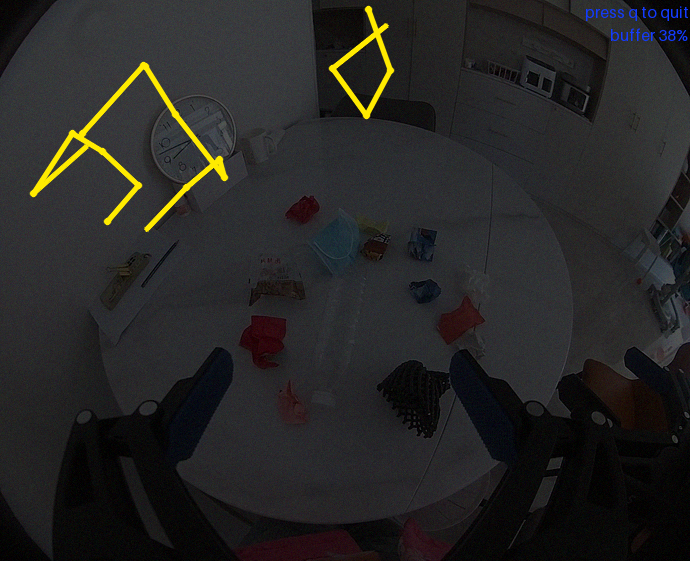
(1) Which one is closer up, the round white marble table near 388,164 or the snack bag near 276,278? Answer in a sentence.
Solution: Of the round white marble table near 388,164 and the snack bag near 276,278, the lower depth value goes to the snack bag.
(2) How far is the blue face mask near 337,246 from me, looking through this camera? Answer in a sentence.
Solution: The distance from the camera to the blue face mask near 337,246 is 46.1 cm.
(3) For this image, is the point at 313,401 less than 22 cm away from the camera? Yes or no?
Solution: No.
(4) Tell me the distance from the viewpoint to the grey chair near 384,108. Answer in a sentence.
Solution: Measured from the camera, the grey chair near 384,108 is 95.5 cm away.
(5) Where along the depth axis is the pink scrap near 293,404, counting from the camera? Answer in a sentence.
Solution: The camera depth at the pink scrap near 293,404 is 32.8 cm.
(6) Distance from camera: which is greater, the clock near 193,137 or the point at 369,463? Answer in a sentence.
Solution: Depth comparison of the clock near 193,137 and the point at 369,463: the farther is the clock near 193,137.
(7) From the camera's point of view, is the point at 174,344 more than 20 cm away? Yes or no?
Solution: Yes.
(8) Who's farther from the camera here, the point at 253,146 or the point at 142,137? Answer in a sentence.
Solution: Comparing how far the point at 253,146 and the point at 142,137 are from the camera, the farther is the point at 253,146.
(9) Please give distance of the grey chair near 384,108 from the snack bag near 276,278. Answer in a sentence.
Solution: The Euclidean distance from the grey chair near 384,108 to the snack bag near 276,278 measures 95.5 cm.
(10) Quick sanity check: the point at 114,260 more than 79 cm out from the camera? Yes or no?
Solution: No.
